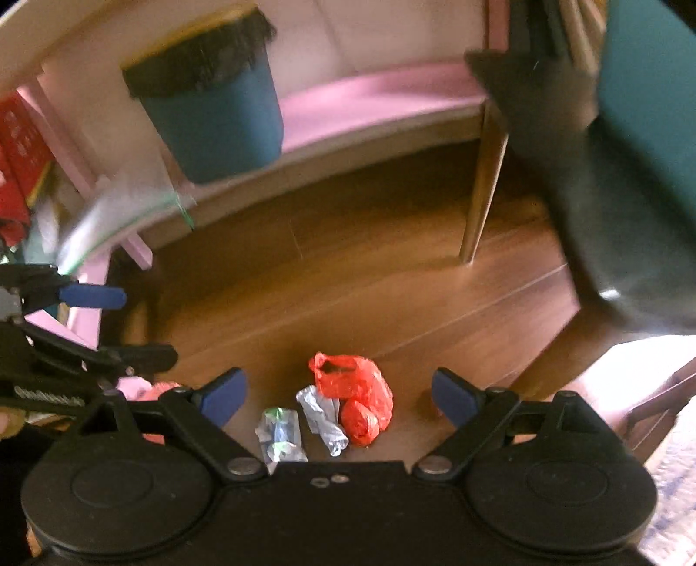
Input: Roughly how far is point <149, 464> from point <477, 499> in the actual scene? Round it.
Output: 0.06m
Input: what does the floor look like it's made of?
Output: it looks like it's made of brown wood planks.
Input: Depth reading at the wood floor located at <348, 283>? Round it.
Output: 0.67m
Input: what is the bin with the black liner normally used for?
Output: holding trash
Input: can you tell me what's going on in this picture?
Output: a black gripper with blue fingertips is over a wooden floor with a crumpled red plastic bag and other bits of litter on it, near a blue bin and some pink and wooden furniture.
